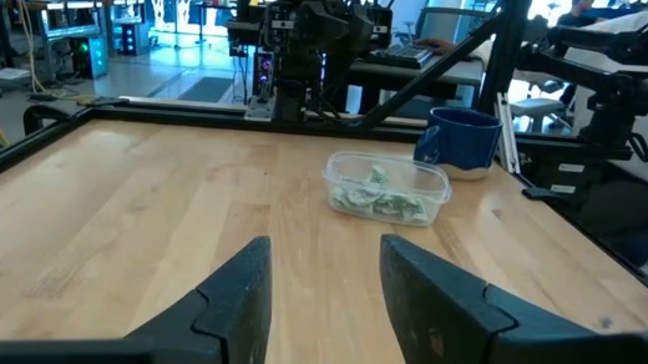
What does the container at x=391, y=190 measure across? Around 14.0 centimetres across.
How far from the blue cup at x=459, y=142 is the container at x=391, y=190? Roughly 16.1 centimetres in a straight line.
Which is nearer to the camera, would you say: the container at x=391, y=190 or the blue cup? Pretty sure it's the container.
